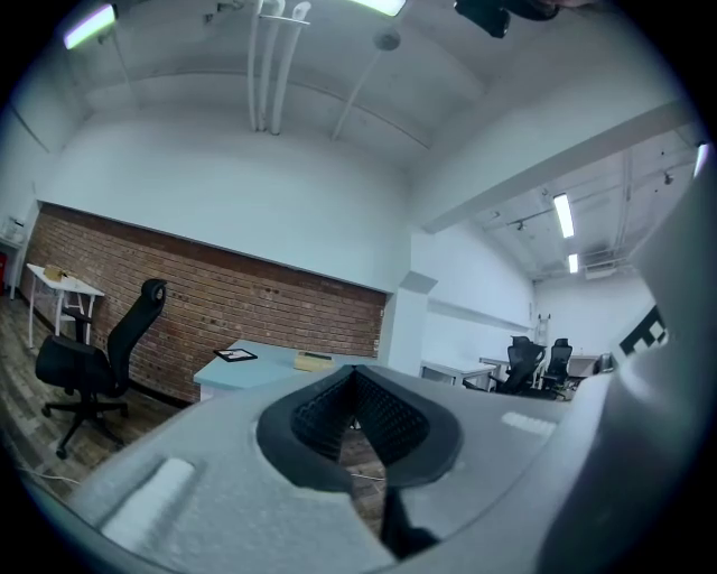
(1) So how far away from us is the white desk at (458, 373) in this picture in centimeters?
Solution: 135.0 centimetres
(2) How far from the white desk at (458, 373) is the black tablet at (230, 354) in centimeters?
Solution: 181.4 centimetres
